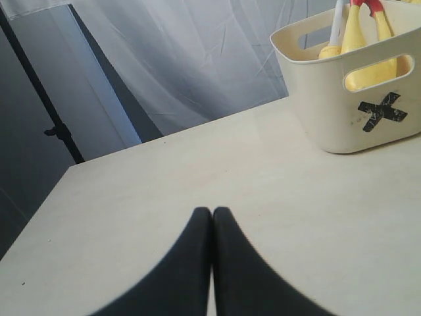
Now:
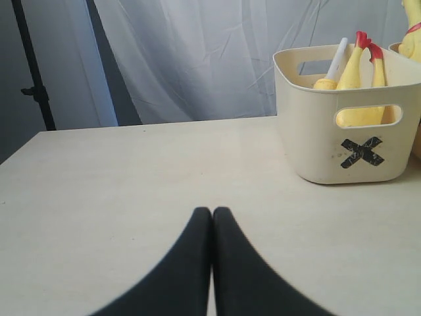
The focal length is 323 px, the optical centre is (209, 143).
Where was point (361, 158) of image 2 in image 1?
[382, 117]
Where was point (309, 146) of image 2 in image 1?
[325, 118]
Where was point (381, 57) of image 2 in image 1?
[381, 9]
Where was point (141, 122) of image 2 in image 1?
[162, 134]
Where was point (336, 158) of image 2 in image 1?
[356, 124]
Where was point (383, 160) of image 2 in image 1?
[406, 114]
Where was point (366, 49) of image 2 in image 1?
[363, 4]
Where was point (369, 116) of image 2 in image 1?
[381, 73]
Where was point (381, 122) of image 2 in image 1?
[396, 75]
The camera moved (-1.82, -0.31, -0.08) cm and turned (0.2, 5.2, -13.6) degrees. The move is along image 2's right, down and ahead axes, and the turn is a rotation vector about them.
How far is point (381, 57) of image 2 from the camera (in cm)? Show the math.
Same point in image 1: (381, 9)
Lens distortion: small
Without the rotation = (381, 9) rotated by (-0.2, -5.2, 13.6) degrees = (370, 55)
Disparity in x = 370 − 381 = -11 px
Pixels from centre = 370 − 209 = 161 px
Depth = (focal length × move right − pixels from centre × move ahead) ÷ disparity = (323 × (-1.82) − 161 × (-0.08)) ÷ (-11) = (-587.86 − (-12.88)) ÷ (-11) = -574.98 ÷ (-11) = 52.3 cm
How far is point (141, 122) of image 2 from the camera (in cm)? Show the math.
Same point in image 1: (162, 134)
Lens distortion: small
Without the rotation = (162, 134) rotated by (-0.2, -5.2, 13.6) degrees = (135, 120)
Disparity in x = 135 − 141 = -6 px, too small to triangulate
Estimated depth ≈ 103.5 cm
